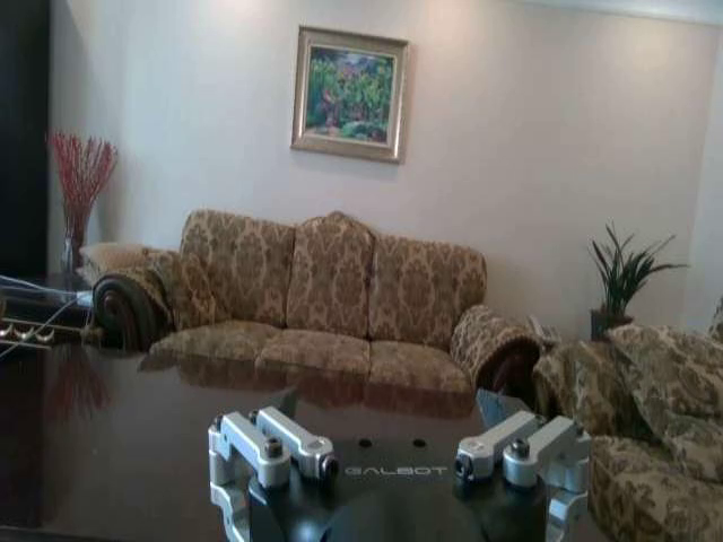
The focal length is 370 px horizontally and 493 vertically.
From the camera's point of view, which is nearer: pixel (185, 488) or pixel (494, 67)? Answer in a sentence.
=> Between pixel (494, 67) and pixel (185, 488), the nearer to the camera turns out to be pixel (185, 488).
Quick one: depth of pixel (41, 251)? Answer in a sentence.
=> From the viewpoint of this photo, pixel (41, 251) is 8.9 feet away.
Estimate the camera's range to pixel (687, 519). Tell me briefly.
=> The depth of pixel (687, 519) is 3.3 feet.
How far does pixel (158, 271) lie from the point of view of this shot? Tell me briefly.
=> The distance from the camera to pixel (158, 271) is 6.6 feet.
